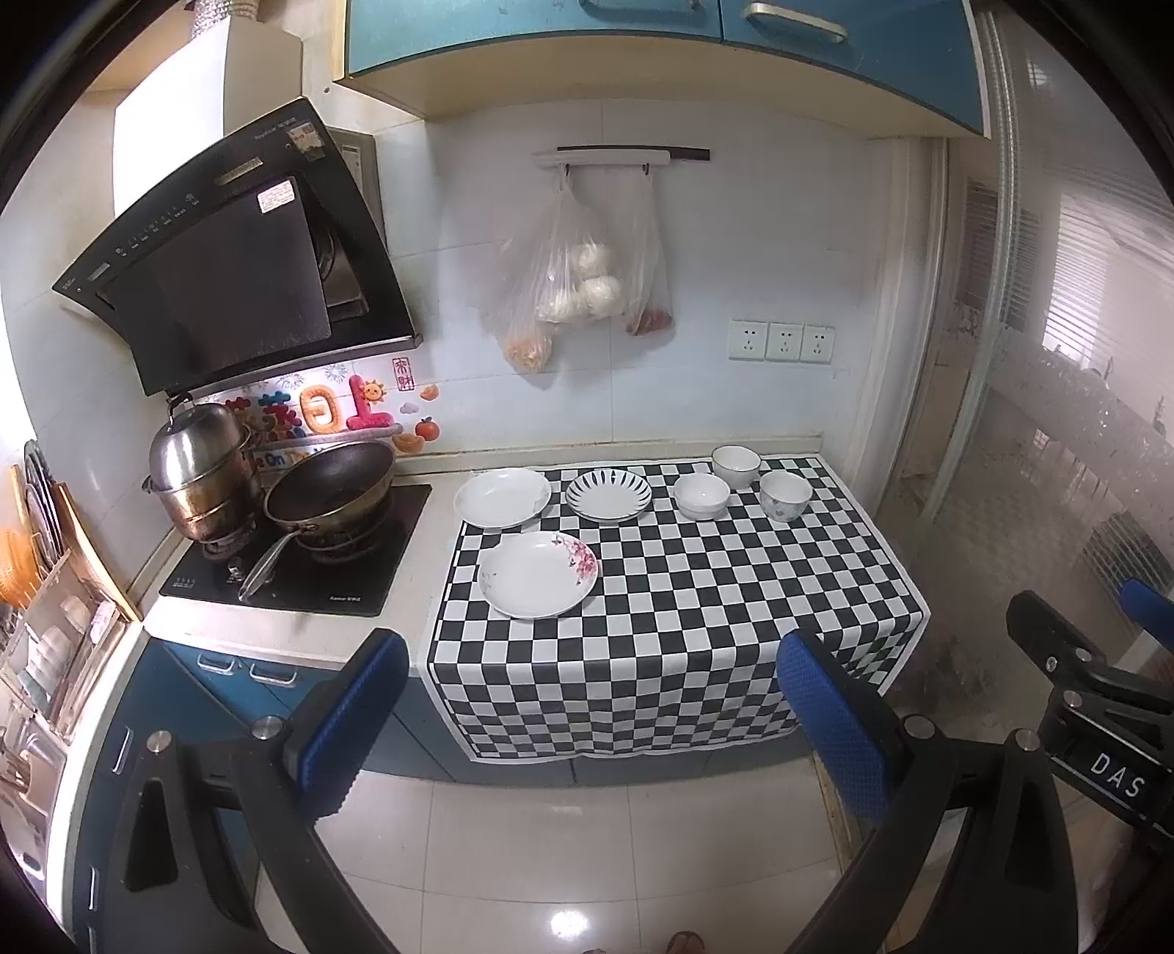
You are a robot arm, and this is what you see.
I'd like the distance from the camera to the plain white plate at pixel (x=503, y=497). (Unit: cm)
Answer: That's 98.0 cm.
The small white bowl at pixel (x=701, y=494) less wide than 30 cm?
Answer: yes
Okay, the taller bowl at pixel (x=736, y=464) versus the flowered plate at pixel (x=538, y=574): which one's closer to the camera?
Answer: The flowered plate is nearer.
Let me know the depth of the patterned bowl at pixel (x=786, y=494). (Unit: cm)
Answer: It's roughly 91.0 cm from the lens.
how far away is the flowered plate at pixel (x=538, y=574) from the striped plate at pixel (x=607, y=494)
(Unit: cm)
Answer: Somewhere around 26.5 cm.
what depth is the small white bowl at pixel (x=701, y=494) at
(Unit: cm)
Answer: 92.7 cm.
